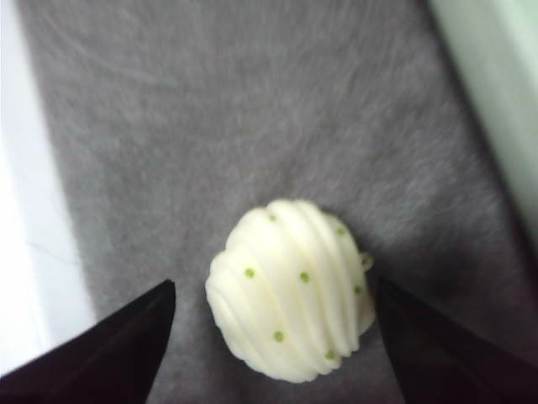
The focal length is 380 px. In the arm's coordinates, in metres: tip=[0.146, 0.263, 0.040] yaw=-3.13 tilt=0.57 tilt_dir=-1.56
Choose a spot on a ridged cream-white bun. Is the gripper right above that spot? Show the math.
Ridged cream-white bun: at (289, 286)
Where the gripper would land: (278, 291)
Offset right in the image ≈ 0.003 m
Offset up in the image ≈ 0.002 m
Image right, in the arm's axes = (cos(yaw), sin(yaw)) = (cos(-3.13), sin(-3.13)) = (-1.000, -0.012)
Image up, in the arm's axes = (-sin(yaw), cos(yaw)) = (0.012, -1.000)
Move = offset right × image right + offset up × image up = 0.003 × (-1.000, -0.012) + 0.002 × (0.012, -1.000) = (-0.003, -0.002) m
Goal = tip + move = (0.146, 0.263) + (-0.003, -0.002) = (0.143, 0.261) m
Distance to move = √((-0.003)² + (-0.002)²) = 0.004 m
Lined up (within 0.02 m)? 0.004 < 0.02, so yes
